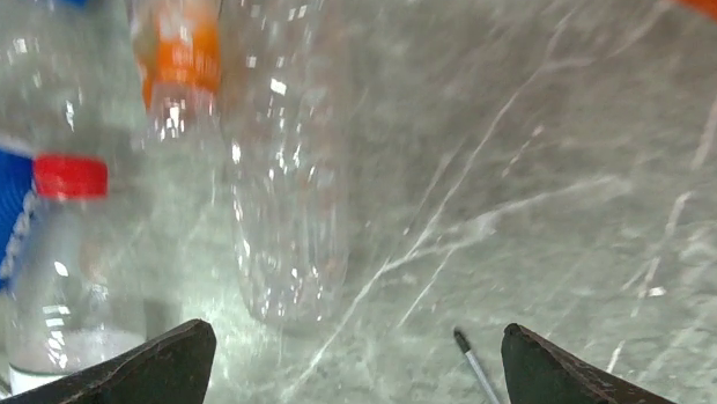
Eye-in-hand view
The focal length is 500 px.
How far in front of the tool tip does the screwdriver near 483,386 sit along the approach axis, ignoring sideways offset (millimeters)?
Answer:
65 mm
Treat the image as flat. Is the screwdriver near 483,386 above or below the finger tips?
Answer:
below
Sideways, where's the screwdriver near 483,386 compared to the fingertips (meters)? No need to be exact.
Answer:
0.07 m to the right
